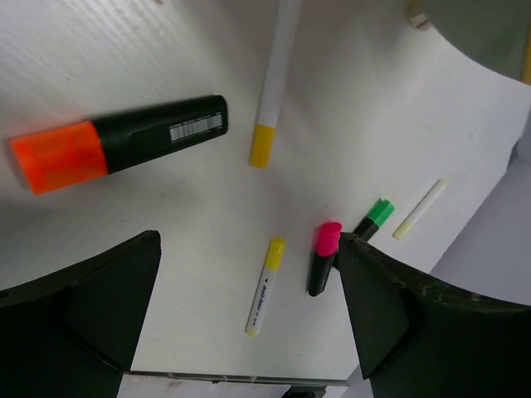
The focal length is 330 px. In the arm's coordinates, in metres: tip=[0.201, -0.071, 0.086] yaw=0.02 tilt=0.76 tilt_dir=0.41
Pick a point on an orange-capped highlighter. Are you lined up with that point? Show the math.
Orange-capped highlighter: at (69, 155)
Spot straight below the gripper: (169, 175)
Gap right in the image: about -0.049 m
Gap up in the image: about 0.035 m
Image right, in the arm's axes = (cos(yaw), sin(yaw)) = (cos(0.02), sin(0.02)) = (1.000, 0.020)
Image up, in the arm's axes = (-sin(yaw), cos(yaw)) = (-0.020, 1.000)
Move = gap right * image right + gap up * image up = -0.049 * (1.000, 0.020) + 0.035 * (-0.020, 1.000) = (-0.050, 0.034) m
Target = tip + move = (0.201, -0.071) + (-0.050, 0.034) = (0.151, -0.037) m
Length of the move = sqrt((-0.050)^2 + 0.034^2) = 0.060 m
Lined up (within 0.02 m)? 0.060 >= 0.02, so no
